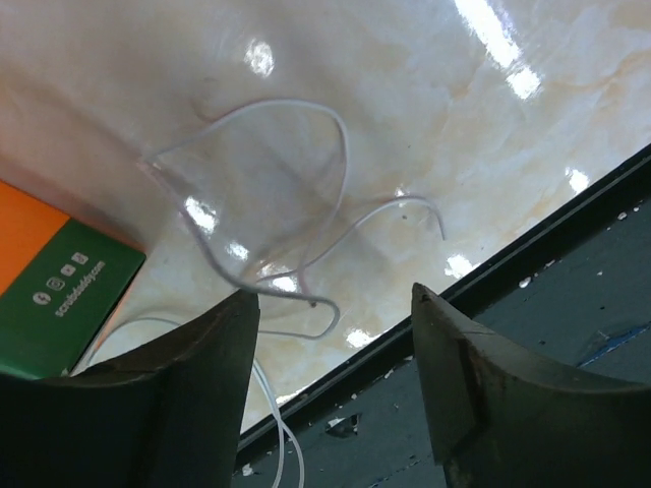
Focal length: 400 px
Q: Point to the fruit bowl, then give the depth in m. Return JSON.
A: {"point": null, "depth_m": null}
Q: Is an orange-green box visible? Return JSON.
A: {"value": true}
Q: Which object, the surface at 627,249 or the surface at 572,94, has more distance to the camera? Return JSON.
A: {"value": "surface at 627,249"}
